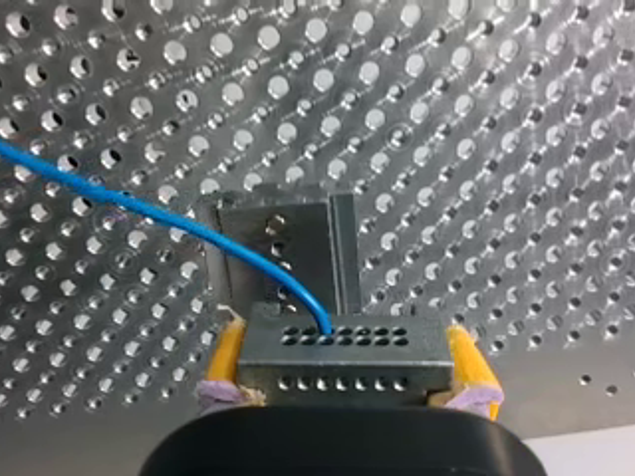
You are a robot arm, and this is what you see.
Comparing how far point 328,60 and the connector located at 381,359 are from the camera, the nearer is the connector located at 381,359.
Comparing how far the holder located at 276,238 and point 296,62 are from the camera, the nearer is the holder located at 276,238.
Comparing how far point 14,431 and point 441,96 are from the camera, the nearer is point 441,96.
A straight line from the holder located at 276,238 to point 14,431 would be 25.5 centimeters long.
Going straight from point 38,133 to the connector located at 381,359 covers 21.6 centimeters.
From the viewpoint of this photo, point 38,133 is 27.1 centimeters away.
Point 395,201 sits 28.4 centimeters from the camera.
The estimated distance from point 449,96 to point 395,201 is 5.3 centimeters.
